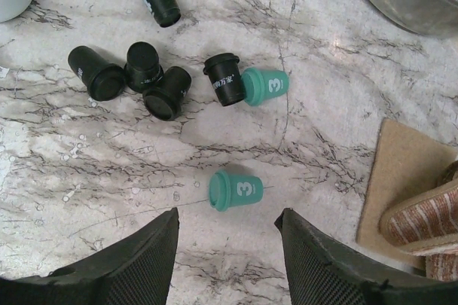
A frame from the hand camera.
The approach-axis offset between the TCP and the brown striped slipper near x=431, y=225 is 6.9 cm.
To grasp the brown striped slipper near x=431, y=225, the jaws have to slide right.
